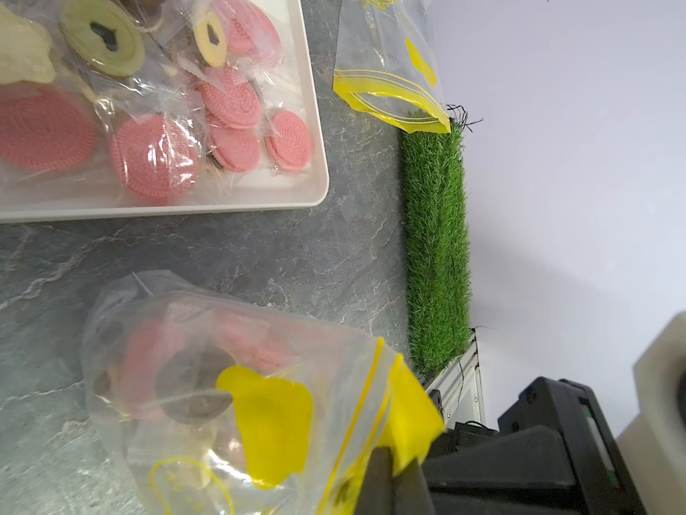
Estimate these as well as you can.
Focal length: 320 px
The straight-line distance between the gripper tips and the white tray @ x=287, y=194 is nine inches.
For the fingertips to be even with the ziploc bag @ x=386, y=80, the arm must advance fourteen inches.
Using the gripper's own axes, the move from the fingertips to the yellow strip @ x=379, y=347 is zero inches left, one inch up and one inch forward.
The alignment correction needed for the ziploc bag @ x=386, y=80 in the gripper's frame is zero inches right and five inches up.
